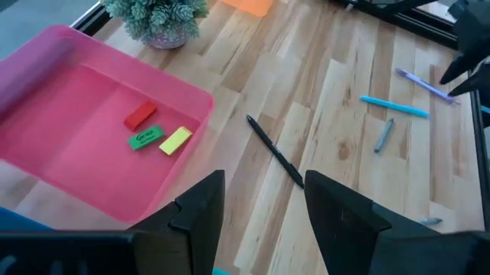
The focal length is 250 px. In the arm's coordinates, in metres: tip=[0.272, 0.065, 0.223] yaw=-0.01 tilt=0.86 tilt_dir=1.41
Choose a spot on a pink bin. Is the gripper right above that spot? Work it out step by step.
Pink bin: at (75, 85)
Going straight down, the gripper lands at: (223, 242)
Gap right in the picture ~ -0.238 m
Gap up in the picture ~ 0.218 m
Picture right, in the arm's axes = (cos(yaw), sin(yaw)) = (cos(-0.01), sin(-0.01)) = (1.000, -0.010)
Picture up, in the arm's axes = (-sin(yaw), cos(yaw)) = (0.010, 1.000)
Move = gap right * picture right + gap up * picture up = -0.238 * (1.000, -0.010) + 0.218 * (0.010, 1.000) = (-0.236, 0.220) m
Target = tip + move = (0.272, 0.065) + (-0.236, 0.220) = (0.036, 0.285) m
Distance to move = sqrt((-0.236)**2 + 0.220**2) = 0.323 m
Lined up (within 0.02 m)? 0.323 >= 0.02, so no
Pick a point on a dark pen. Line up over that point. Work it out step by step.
Dark pen: at (288, 166)
Going straight down, the gripper lands at: (223, 242)
Gap right in the picture ~ 0.092 m
Gap up in the picture ~ 0.107 m
Picture right, in the arm's axes = (cos(yaw), sin(yaw)) = (cos(-0.01), sin(-0.01)) = (1.000, -0.010)
Picture up, in the arm's axes = (-sin(yaw), cos(yaw)) = (0.010, 1.000)
Move = gap right * picture right + gap up * picture up = 0.092 * (1.000, -0.010) + 0.107 * (0.010, 1.000) = (0.093, 0.106) m
Target = tip + move = (0.272, 0.065) + (0.093, 0.106) = (0.365, 0.171) m
Distance to move = sqrt(0.093**2 + 0.106**2) = 0.141 m
Lined up before the move (within 0.02 m)? 0.141 >= 0.02, so no
